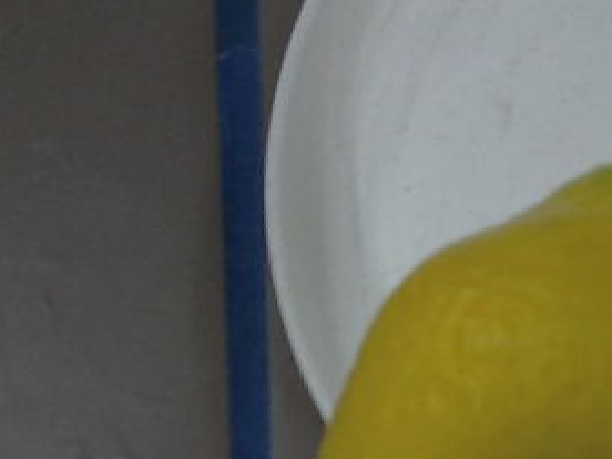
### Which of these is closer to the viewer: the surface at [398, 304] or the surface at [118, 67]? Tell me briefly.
I'd say the surface at [398, 304].

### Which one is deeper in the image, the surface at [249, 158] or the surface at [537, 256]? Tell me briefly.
It would be the surface at [249, 158].

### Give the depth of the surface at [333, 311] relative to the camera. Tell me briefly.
The surface at [333, 311] sits about 22.7 cm away.

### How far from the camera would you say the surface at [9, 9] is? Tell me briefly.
Roughly 24.9 cm from the viewpoint.

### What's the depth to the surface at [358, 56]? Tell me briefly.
The surface at [358, 56] sits about 22.7 cm away.

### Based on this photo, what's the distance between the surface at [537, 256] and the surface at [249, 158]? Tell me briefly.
Around 14.4 cm.

